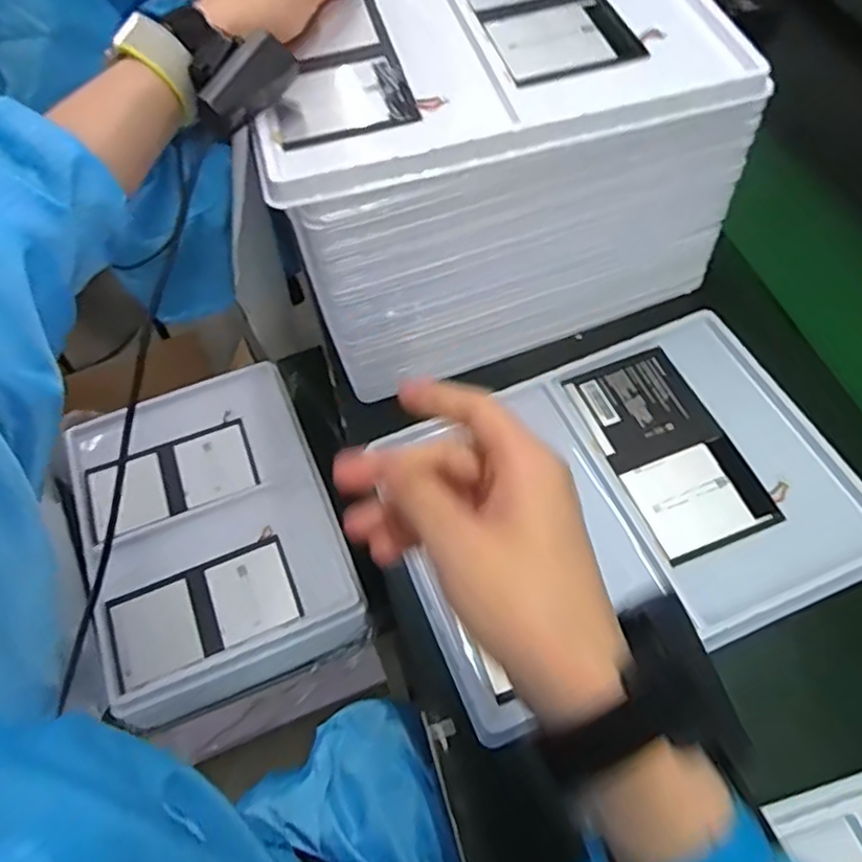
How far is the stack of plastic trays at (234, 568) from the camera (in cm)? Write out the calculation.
Edges: (148, 399), (251, 688)
Actual size ≈ 32.5 cm
Apparent size = sqrt((251 - 148)^2 + (688 - 399)^2) = 307 px
Focal length ≈ 680 px
Depth = focal length * actual size / apparent size = 680 * 32.5 / 307 = 72.0 cm
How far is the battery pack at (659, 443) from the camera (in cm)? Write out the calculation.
Edges: (616, 361), (730, 542)
Actual size ≈ 16.6 cm
Apparent size = sqrt((730 - 616)^2 + (542 - 361)^2) = 214 px
Depth = focal length * actual size / apparent size = 680 * 16.6 / 214 = 52.7 cm
